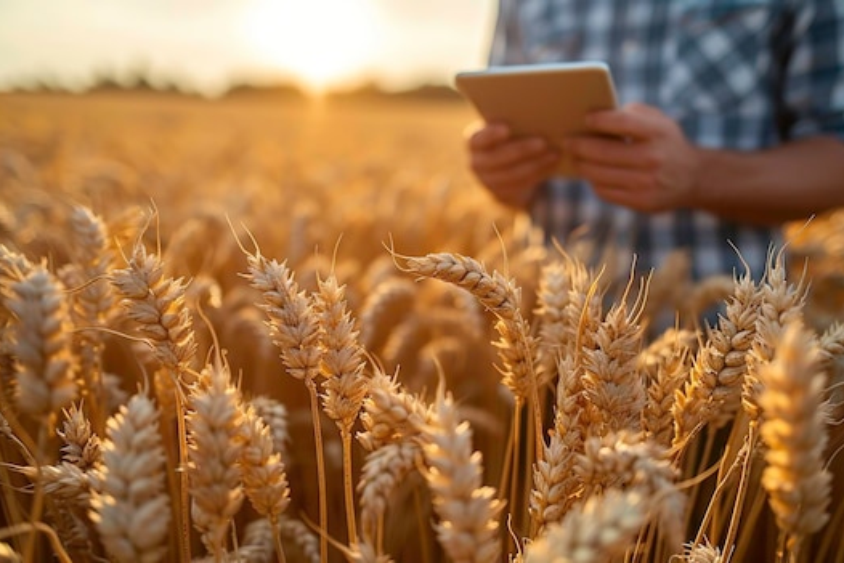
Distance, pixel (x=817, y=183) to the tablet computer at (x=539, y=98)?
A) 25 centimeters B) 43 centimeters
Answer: B)
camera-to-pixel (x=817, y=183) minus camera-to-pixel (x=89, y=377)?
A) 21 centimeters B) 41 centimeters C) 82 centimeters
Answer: B)
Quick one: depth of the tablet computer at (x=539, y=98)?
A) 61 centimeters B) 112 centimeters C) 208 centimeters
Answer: B)
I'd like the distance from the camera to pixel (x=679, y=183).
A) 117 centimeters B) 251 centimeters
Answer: A)
